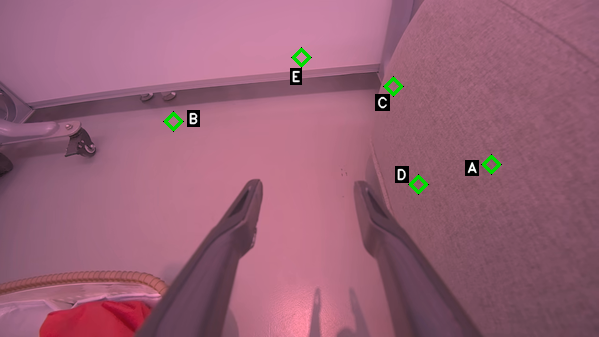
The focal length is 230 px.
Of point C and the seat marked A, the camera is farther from point C.
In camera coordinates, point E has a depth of 51.2 cm.
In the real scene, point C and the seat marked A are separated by 14.7 cm, point to point.
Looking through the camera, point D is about 20.1 cm away.
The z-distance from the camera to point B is 58.9 cm.
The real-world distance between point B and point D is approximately 59.4 cm.
